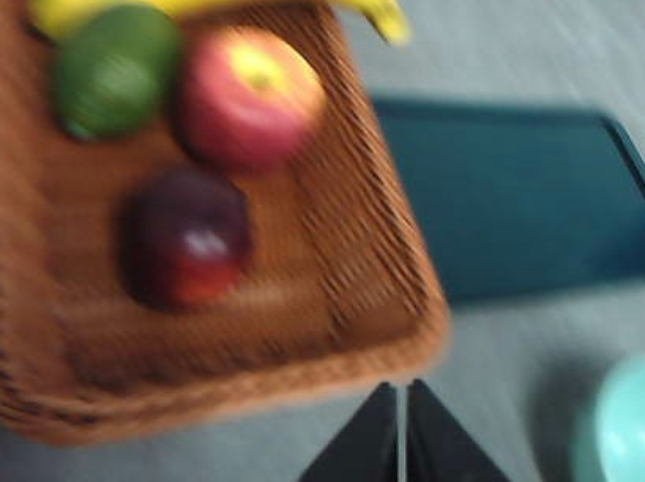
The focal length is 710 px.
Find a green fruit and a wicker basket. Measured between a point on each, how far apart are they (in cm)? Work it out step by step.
Green fruit: pixel (115, 65), depth ≈ 34.1 cm
Wicker basket: pixel (336, 309), depth ≈ 38.0 cm
Gap in the image plane ≈ 15.7 cm
Depth gap = 38.0 - 34.1 = 3.9 cm
Total distance = √(gap in the image plane² + depth gap²) = √(15.7² + 3.9²) = 16.2 cm
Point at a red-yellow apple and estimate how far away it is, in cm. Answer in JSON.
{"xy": [253, 95], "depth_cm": 35.0}
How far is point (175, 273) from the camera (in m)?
0.304
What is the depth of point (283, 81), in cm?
36.1
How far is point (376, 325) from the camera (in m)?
0.357
